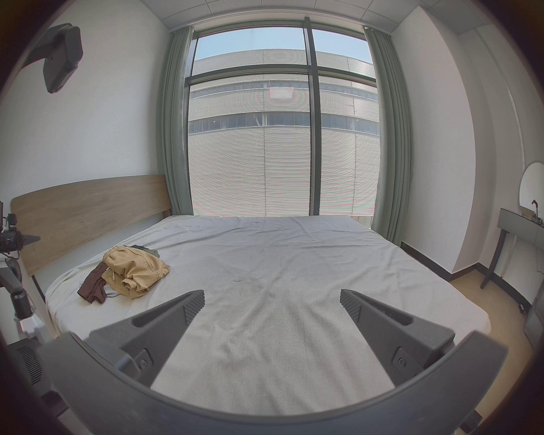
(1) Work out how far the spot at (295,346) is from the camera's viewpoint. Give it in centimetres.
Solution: Around 28.1cm.
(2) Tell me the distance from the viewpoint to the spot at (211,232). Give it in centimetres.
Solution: Around 103.3cm.
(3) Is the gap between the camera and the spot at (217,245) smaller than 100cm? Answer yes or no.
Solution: Yes.
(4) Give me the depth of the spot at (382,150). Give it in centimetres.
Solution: Around 121.7cm.
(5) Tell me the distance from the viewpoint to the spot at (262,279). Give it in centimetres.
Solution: Around 54.2cm.
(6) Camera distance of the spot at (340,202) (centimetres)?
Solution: Around 148.0cm.
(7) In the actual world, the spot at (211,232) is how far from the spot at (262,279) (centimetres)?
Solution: Around 65.6cm.
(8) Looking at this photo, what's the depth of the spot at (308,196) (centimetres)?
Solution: Around 158.9cm.
